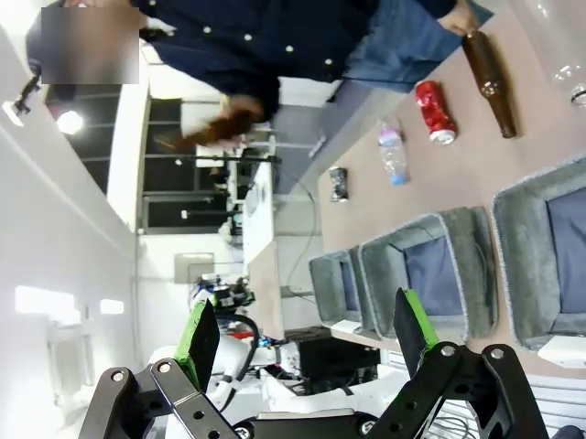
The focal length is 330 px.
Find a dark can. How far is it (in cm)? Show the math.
Pixel: (338, 182)
Endpoints: (338, 167), (339, 201)
Apparent span = √((339 − 338)² + (201 − 167)²) = 34 px
Real span ≈ 10.6 cm
Distance = focal length × real span / apparent span = 330 × 10.6 / 34 = 102.9 cm
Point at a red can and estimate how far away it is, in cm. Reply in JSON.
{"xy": [435, 112], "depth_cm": 57.3}
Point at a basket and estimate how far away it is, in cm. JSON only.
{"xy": [513, 265], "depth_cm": 38.1}
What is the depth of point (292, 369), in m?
1.91
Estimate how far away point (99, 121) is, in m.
4.23
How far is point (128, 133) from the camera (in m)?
4.51
